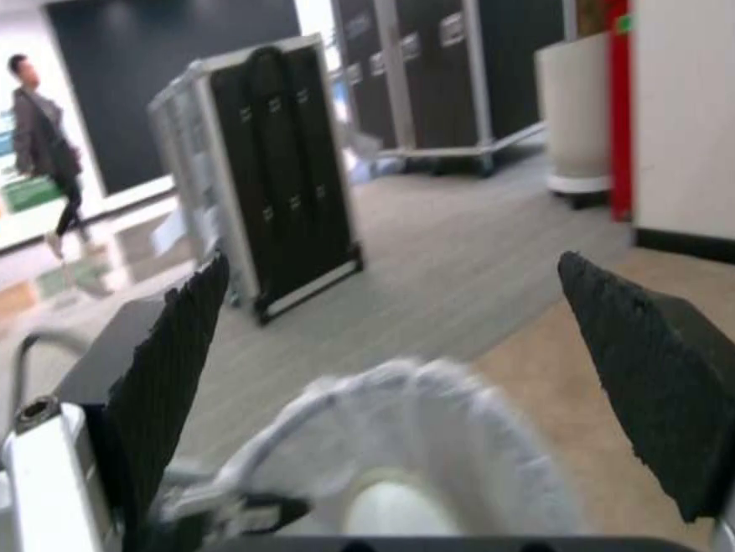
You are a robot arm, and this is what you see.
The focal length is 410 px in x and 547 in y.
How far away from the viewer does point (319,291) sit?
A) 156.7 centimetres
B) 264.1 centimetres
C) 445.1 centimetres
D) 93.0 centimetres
A)

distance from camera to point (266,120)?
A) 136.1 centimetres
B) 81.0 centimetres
A)

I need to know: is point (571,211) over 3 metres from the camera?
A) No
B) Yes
A)

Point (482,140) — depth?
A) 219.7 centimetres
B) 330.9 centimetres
A)

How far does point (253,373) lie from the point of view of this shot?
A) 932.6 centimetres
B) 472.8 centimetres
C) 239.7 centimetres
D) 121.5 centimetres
D)

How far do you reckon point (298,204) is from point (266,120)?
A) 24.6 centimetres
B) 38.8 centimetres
A)

